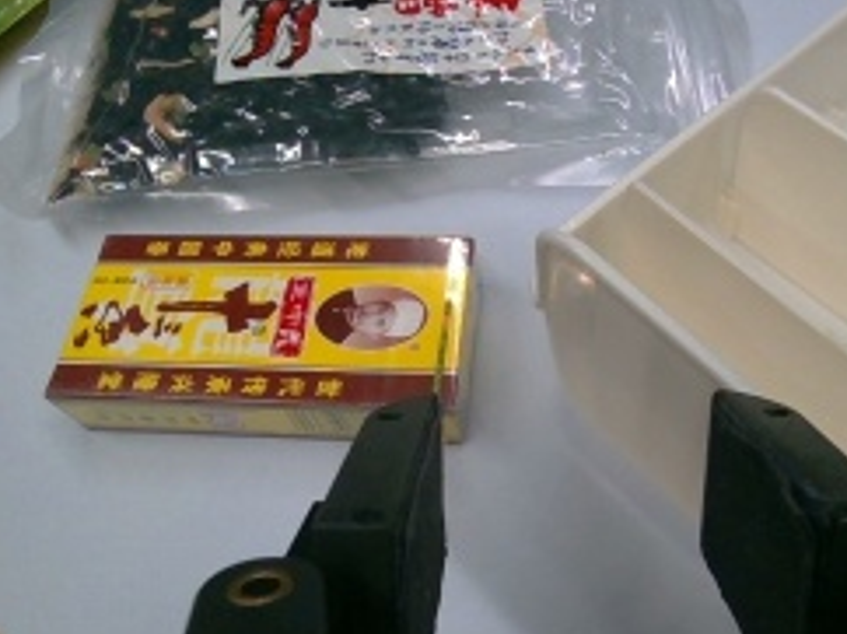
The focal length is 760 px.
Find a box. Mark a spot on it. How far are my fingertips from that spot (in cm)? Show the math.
Where the fingertips would meet: pixel (570, 443), depth ≈ 11.2 cm
Box: pixel (239, 334), depth ≈ 22.1 cm
Forward = object depth - fingertip depth = 22.1 - 11.2 = 10.9 cm
Right of the fingertips ≈ -8.7 cm
Down from the fingertips ≈ -2.5 cm
Total distance = sqrt(forward^2 + right^2 + down^2) = sqrt(10.9^2 + (-8.7)^2 + (-2.5)^2) = 14.2 cm
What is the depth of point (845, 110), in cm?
25.6
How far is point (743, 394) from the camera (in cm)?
9.9
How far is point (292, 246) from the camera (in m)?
0.235
